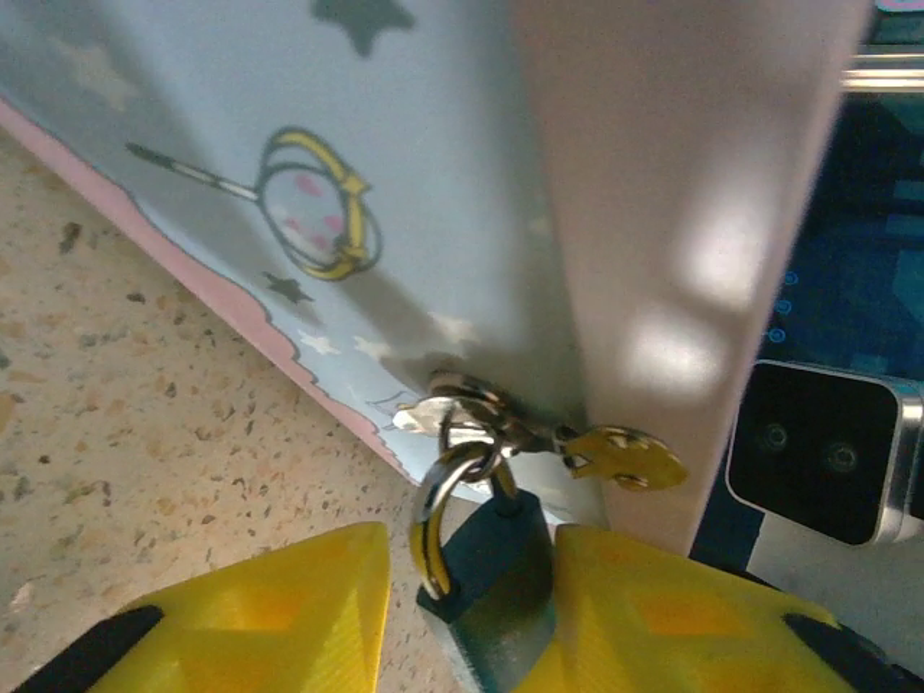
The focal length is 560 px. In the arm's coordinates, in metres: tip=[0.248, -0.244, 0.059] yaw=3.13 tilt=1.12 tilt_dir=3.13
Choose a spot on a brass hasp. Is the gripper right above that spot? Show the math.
Brass hasp: pixel (622, 459)
Going straight down, the gripper lands at: (249, 467)
Gap right in the image ≈ 0.006 m
Gap up in the image ≈ 0.023 m
Image right, in the arm's axes = (cos(yaw), sin(yaw)) = (cos(3.13), sin(3.13)) = (-1.000, 0.012)
Image up, in the arm's axes = (-sin(yaw), cos(yaw)) = (-0.012, -1.000)
Move = gap right · image right + gap up · image up = 0.006 · (-1.000, 0.012) + 0.023 · (-0.012, -1.000) = (-0.006, -0.023) m
Goal = tip + move = (0.248, -0.244) + (-0.006, -0.023) = (0.242, -0.267) m
Distance to move = √((-0.006)² + (-0.023)²) = 0.024 m
Lined up (within 0.02 m)? 0.024 ≥ 0.02, so no
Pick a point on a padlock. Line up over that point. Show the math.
Padlock: pixel (500, 579)
Going straight down, the gripper lands at: (249, 467)
Gap right in the image ≈ -0.007 m (measured in the arm's xy plane; from this camera angle, the point appears right of the landing spot)
Gap up in the image ≈ 0.005 m (measured in the arm's xy plane; from this camera angle, the point appears below the landing spot)
Image right, in the arm's axes = (cos(yaw), sin(yaw)) = (cos(3.13), sin(3.13)) = (-1.000, 0.012)
Image up, in the arm's axes = (-sin(yaw), cos(yaw)) = (-0.012, -1.000)
Move = gap right · image right + gap up · image up = -0.007 · (-1.000, 0.012) + 0.005 · (-0.012, -1.000) = (0.007, -0.005) m
Goal = tip + move = (0.248, -0.244) + (0.007, -0.005) = (0.255, -0.249) m
Distance to move = √(0.007² + (-0.005)²) = 0.009 m
Lined up before the move (within 0.02 m)? 0.009 < 0.02, so yes
